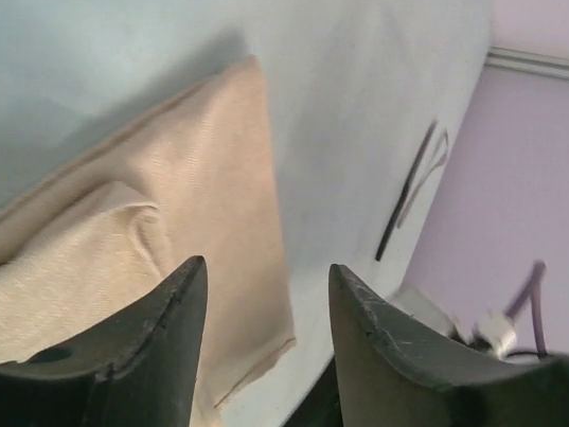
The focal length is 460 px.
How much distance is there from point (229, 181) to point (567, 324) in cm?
78.7

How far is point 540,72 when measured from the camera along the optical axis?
2.731 ft

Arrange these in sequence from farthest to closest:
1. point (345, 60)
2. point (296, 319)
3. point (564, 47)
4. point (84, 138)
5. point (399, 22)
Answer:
point (564, 47)
point (296, 319)
point (399, 22)
point (345, 60)
point (84, 138)

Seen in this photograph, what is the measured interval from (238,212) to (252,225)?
0.016m

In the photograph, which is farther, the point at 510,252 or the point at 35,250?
the point at 510,252

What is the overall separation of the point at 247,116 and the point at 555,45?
0.748 metres

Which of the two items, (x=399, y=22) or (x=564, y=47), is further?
(x=564, y=47)

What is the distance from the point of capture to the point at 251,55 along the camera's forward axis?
21.8cm

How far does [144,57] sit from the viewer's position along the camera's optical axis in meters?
0.177

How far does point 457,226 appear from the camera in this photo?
0.885m

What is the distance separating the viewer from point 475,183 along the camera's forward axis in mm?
878

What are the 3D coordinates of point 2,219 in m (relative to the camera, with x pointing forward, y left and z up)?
(0.148, 0.094, -0.002)

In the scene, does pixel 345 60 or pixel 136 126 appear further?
pixel 345 60

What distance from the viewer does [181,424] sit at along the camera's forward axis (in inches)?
4.16

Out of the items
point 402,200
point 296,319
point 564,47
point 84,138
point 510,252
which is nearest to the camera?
point 84,138

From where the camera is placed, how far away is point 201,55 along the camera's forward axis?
0.670 feet

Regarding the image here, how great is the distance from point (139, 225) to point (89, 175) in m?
0.028

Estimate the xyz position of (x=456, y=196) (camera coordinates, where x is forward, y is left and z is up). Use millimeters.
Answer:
(891, -332, 33)

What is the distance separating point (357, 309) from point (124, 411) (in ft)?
0.176

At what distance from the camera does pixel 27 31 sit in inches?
5.33

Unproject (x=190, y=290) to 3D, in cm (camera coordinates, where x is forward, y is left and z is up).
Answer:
(11.6, 2.4, -2.0)

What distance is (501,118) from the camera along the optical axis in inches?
34.16

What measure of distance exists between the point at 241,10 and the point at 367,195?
0.308 m
